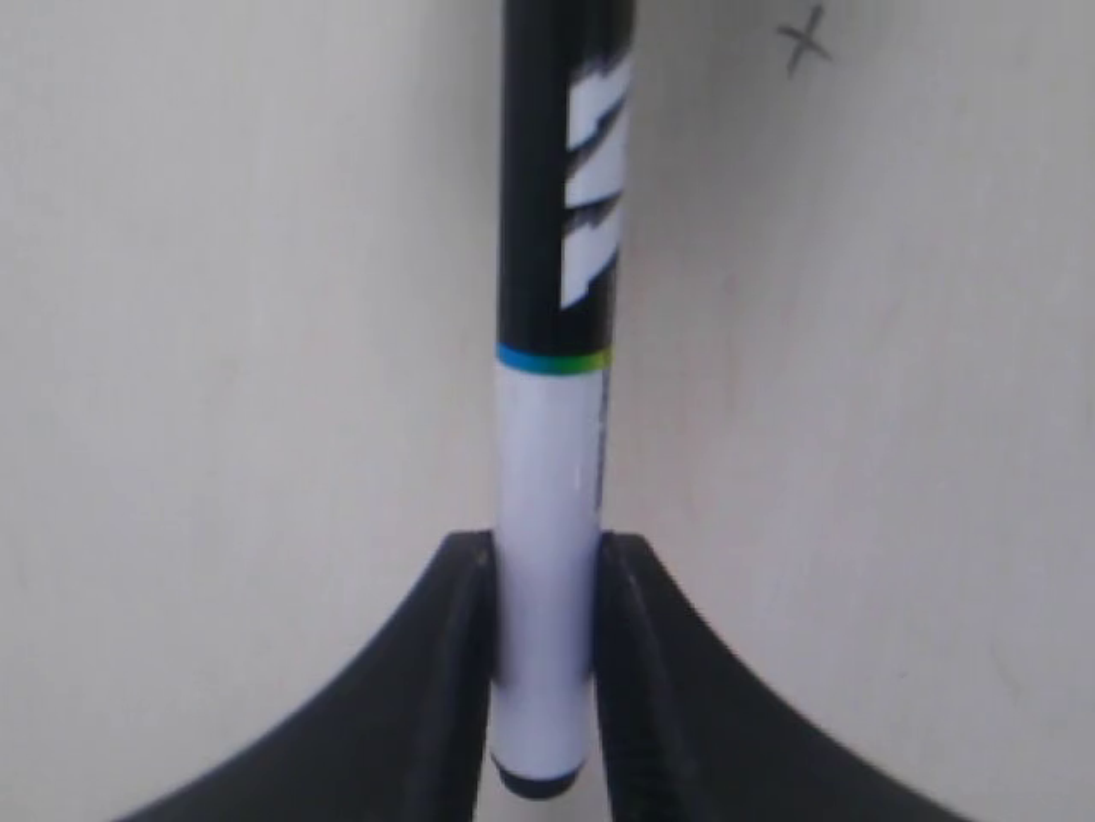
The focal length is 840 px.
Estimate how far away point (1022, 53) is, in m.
0.120
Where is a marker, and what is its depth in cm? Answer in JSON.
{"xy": [568, 47], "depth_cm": 8.3}
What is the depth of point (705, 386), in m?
0.147
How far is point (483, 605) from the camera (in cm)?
9.6
